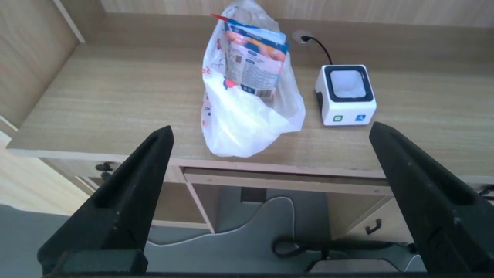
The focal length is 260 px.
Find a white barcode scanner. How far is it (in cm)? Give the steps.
Position in the image: (343, 88)
Edge pixels: (345, 65), (345, 124)
Apparent size = 124 - 65 = 59 px
Actual size ≈ 11.5 cm
Distance = focal length × actual size / apparent size = 260 × 11.5 / 59 = 50.7 cm
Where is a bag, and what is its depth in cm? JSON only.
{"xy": [244, 120], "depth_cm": 37.5}
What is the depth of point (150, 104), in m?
0.523
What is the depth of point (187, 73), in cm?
57.5
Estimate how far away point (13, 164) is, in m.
0.630
